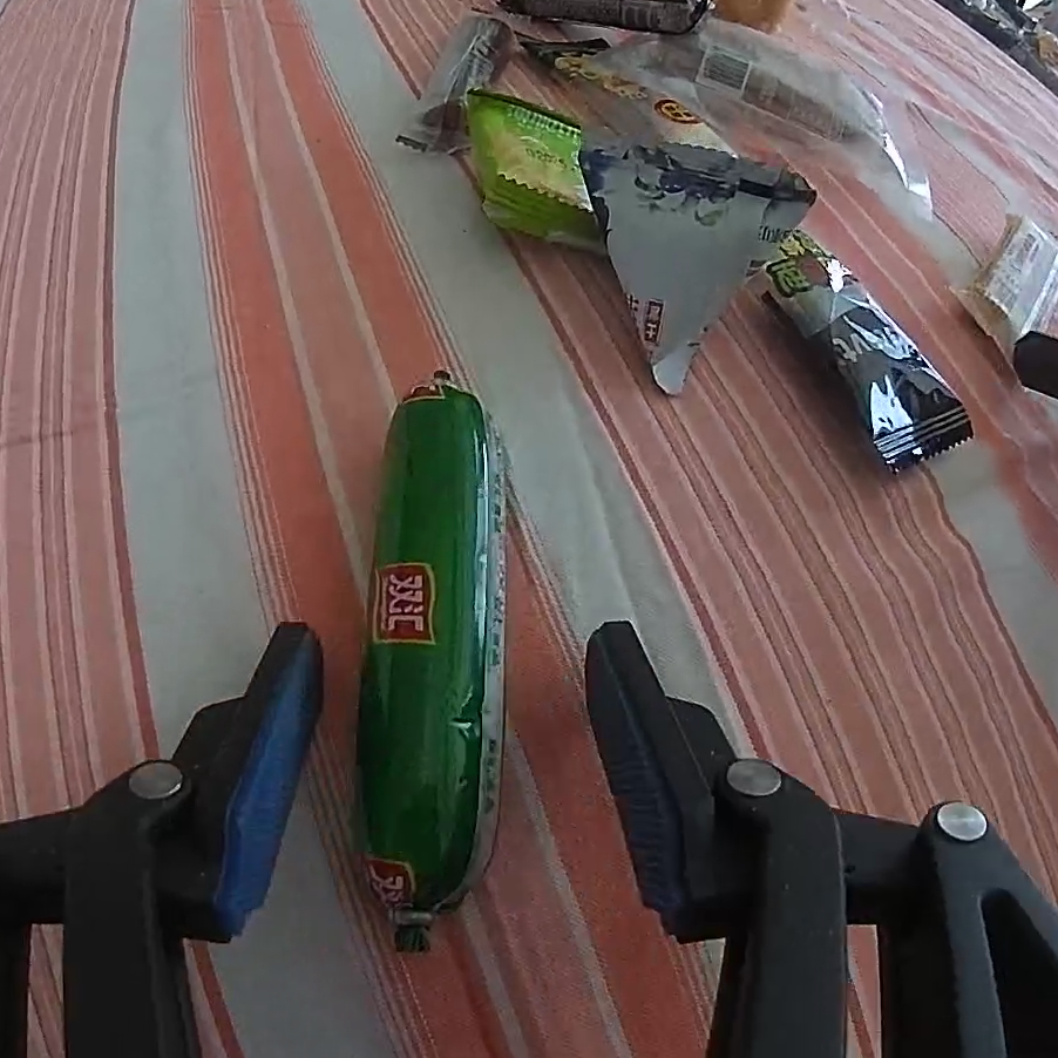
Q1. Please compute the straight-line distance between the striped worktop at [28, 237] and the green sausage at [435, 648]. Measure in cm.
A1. 17.5cm

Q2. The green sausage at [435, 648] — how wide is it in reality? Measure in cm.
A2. 2.3cm

